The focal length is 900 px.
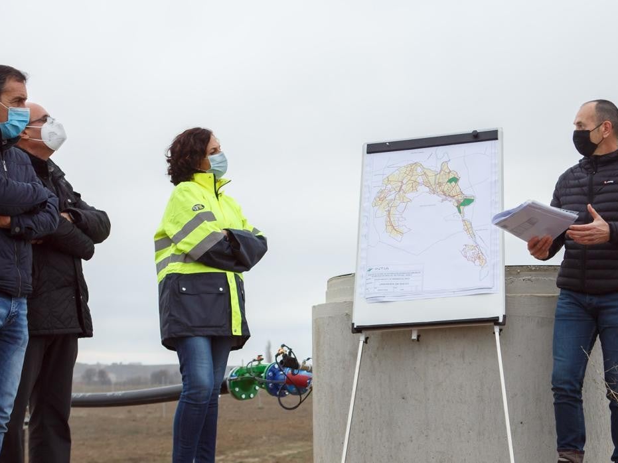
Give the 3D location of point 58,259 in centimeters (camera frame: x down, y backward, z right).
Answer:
(13, -419, -116)

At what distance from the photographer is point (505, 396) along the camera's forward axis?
4.30 meters

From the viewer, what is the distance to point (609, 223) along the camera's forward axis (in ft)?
13.5

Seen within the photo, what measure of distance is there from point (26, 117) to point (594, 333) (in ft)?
9.17

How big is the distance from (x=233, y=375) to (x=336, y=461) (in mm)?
1398

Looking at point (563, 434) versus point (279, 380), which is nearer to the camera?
point (563, 434)

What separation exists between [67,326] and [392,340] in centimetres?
178

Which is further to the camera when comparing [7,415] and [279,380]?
[279,380]

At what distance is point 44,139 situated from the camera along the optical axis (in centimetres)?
426

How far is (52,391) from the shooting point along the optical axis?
4.16 m

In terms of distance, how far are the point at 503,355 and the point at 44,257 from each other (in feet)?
7.81

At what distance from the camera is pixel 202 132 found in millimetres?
4838

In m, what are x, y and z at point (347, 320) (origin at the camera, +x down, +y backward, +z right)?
(0.51, -5.16, 0.22)

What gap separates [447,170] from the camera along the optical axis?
16.4ft

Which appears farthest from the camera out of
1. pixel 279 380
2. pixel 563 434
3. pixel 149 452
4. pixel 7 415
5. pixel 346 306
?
pixel 149 452

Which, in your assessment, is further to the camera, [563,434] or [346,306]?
[346,306]

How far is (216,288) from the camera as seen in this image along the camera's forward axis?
4433 mm

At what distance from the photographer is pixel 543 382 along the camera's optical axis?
4.69m

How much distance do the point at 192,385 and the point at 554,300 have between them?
6.37ft

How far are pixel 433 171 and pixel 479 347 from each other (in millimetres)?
1016

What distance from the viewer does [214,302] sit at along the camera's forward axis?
14.4ft

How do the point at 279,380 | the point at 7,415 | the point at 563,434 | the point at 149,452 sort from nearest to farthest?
the point at 7,415 → the point at 563,434 → the point at 279,380 → the point at 149,452

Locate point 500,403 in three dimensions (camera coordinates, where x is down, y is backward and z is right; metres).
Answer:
(0.90, -4.69, 1.00)
